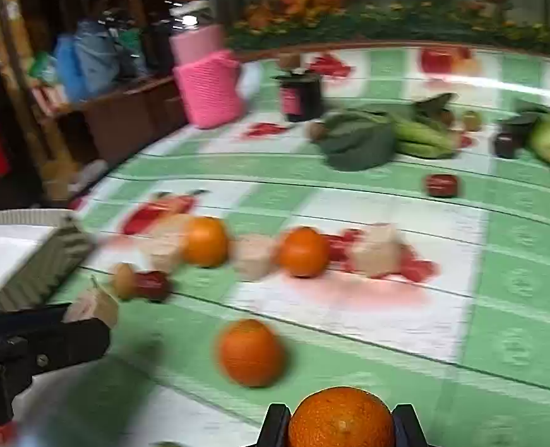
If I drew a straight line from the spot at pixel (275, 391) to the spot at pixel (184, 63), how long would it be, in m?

Around 0.470 metres.

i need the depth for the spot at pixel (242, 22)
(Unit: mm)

About 1375 millimetres.

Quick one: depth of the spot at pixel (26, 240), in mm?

The depth is 373 millimetres.

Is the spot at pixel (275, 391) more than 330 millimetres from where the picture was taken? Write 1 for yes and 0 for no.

0

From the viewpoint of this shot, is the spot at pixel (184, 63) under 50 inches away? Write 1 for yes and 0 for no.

1

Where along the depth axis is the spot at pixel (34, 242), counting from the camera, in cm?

That's 36.4 centimetres.

